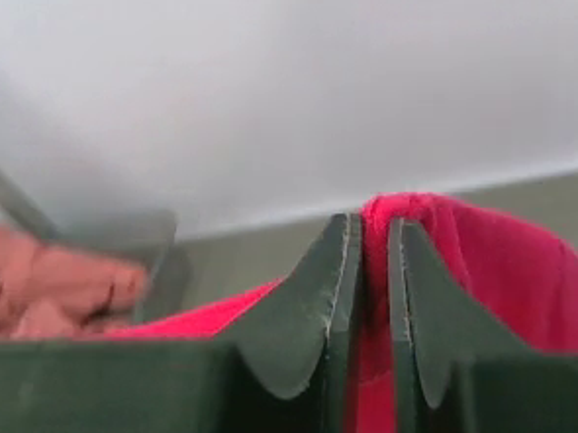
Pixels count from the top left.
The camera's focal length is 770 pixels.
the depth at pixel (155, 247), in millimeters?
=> About 1102 millimeters.
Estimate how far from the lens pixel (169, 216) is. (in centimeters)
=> About 109.1 centimeters.
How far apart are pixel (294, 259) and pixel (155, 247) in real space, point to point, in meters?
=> About 0.229 meters.
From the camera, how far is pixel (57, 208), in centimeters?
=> About 115.5 centimeters.
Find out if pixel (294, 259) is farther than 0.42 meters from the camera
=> Yes.
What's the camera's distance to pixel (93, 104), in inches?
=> About 38.1 inches.
